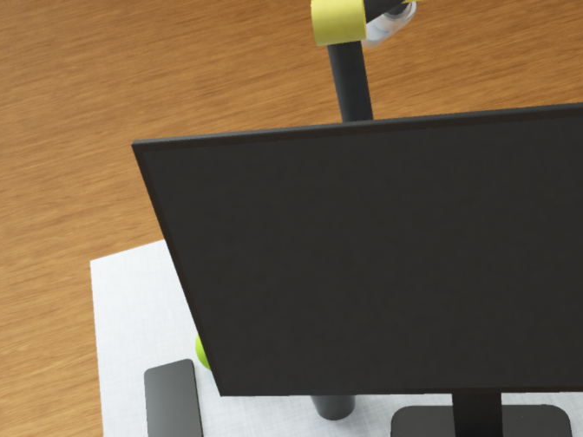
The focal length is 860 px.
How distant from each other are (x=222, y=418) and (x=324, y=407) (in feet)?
0.49

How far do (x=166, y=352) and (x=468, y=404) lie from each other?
1.623ft

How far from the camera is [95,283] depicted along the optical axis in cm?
144.4

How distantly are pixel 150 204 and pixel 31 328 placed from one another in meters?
0.56

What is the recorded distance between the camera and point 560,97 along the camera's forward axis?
2.73 metres

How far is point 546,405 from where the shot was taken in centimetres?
108.8

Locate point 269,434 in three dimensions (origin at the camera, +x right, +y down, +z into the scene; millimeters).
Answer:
(-29, 287, 1139)

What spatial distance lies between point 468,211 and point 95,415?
4.844 feet

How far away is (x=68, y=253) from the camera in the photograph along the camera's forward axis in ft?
8.37

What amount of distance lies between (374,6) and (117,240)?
164.3 centimetres

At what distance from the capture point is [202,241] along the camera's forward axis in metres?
0.86

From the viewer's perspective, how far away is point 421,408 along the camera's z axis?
1117 mm

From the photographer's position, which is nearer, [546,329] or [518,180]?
[518,180]

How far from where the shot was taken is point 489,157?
754mm

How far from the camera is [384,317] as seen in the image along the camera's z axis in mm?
899

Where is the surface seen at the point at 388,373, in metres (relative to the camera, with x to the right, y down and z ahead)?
(0.107, 0.172, 0.954)

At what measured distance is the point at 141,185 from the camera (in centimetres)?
275.8

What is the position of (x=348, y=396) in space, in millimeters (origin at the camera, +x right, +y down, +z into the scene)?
(73, 231, 1114)

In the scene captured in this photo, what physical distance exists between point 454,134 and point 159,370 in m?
0.68
